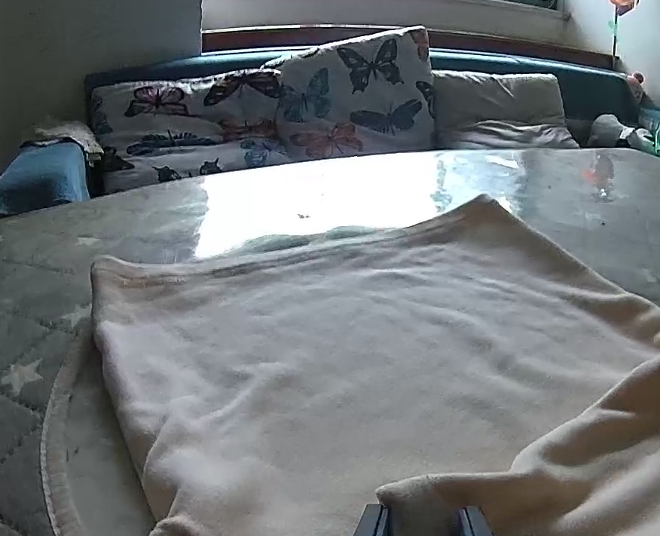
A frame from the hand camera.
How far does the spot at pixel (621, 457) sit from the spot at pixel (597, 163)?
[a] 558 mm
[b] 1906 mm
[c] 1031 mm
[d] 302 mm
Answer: a
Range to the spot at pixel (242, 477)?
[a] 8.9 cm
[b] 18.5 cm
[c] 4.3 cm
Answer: b
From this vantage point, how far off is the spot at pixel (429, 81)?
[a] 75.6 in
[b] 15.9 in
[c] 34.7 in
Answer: a
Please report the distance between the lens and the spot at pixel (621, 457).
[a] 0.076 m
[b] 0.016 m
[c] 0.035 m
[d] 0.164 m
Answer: d
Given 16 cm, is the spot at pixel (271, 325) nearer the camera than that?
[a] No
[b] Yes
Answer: a
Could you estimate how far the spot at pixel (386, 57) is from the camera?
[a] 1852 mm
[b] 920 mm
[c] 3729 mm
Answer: a
